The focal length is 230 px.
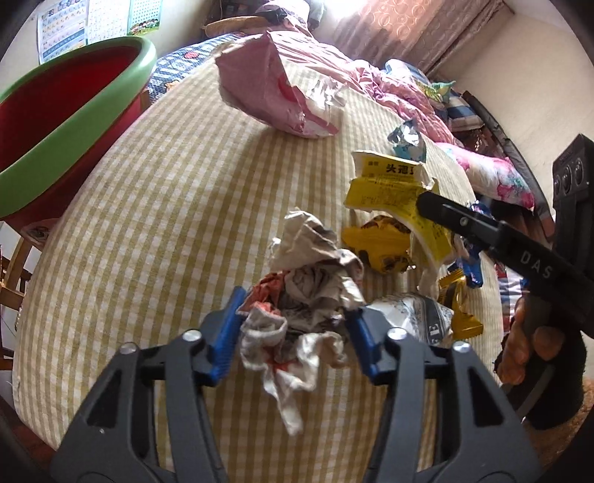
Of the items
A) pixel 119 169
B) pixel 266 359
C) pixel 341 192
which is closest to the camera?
pixel 266 359

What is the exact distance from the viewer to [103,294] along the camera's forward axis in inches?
3.56

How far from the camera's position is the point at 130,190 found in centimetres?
12.2

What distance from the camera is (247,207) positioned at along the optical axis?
150mm

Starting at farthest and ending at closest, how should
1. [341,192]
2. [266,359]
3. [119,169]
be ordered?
[341,192]
[119,169]
[266,359]

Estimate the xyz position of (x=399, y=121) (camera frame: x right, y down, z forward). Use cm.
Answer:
(18.7, -20.1, 34.5)

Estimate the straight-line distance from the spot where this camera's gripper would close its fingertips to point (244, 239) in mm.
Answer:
45

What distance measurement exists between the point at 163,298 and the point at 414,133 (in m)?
0.33

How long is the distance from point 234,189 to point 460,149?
127.2 centimetres

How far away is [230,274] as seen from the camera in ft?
0.42

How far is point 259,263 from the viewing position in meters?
0.14

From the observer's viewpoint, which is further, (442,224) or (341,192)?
(341,192)

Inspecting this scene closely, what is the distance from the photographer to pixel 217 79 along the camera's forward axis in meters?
0.21

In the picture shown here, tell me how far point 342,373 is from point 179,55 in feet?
4.14

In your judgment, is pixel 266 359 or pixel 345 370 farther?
pixel 345 370

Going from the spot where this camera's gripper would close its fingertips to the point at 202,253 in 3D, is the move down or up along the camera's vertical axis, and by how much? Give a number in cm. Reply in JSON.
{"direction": "up", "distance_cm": 2.3}

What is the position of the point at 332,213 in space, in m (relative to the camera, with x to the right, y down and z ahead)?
(0.030, -0.016, 0.178)

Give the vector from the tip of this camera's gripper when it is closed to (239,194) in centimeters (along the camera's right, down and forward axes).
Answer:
(-3.8, -6.2, 2.2)

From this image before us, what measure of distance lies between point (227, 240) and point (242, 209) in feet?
0.08

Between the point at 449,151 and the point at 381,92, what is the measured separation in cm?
53.2

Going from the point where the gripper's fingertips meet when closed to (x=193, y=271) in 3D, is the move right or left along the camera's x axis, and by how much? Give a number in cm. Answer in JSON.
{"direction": "left", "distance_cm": 5.7}

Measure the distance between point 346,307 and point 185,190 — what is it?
12.2 cm

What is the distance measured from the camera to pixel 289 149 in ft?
0.63

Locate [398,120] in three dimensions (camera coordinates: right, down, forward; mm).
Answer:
(183, -201, 343)

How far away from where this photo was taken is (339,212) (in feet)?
0.59

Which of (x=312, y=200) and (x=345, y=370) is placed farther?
(x=312, y=200)

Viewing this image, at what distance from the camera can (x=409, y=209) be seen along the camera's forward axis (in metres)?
0.14
